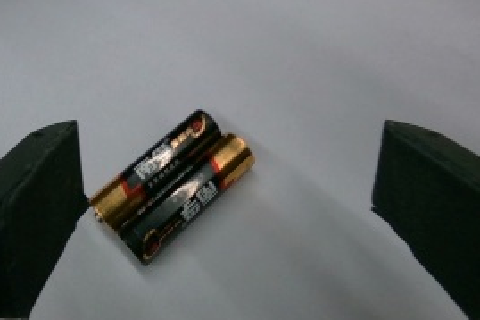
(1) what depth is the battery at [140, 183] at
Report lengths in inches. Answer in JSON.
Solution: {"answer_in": 5.0}
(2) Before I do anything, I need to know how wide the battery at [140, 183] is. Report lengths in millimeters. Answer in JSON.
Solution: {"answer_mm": 12}
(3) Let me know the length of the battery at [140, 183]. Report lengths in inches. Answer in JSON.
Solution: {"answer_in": 1.9}
